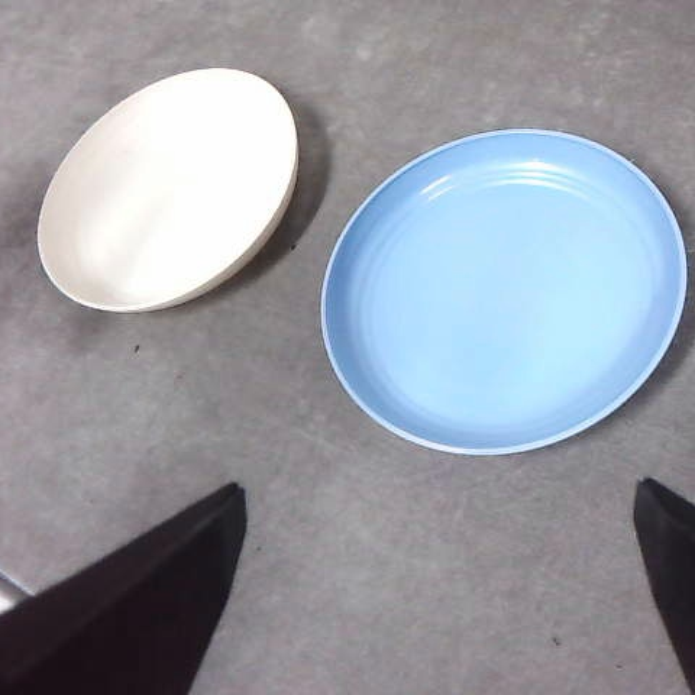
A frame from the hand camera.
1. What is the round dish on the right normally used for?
It is normally used for holding or serving food.
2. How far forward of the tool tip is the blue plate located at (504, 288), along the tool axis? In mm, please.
255 millimeters
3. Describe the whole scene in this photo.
Two pieces of empty dishware, one cream-white and bowl-like and the other light blue and shallow, rest on a mottled grey surface. The dark tips of a gripper reach in from the bottom left and bottom right corners.
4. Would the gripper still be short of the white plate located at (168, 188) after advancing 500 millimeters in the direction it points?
no
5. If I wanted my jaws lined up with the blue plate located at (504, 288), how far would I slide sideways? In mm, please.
37 millimeters to the right
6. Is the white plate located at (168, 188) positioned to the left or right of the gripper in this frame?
left
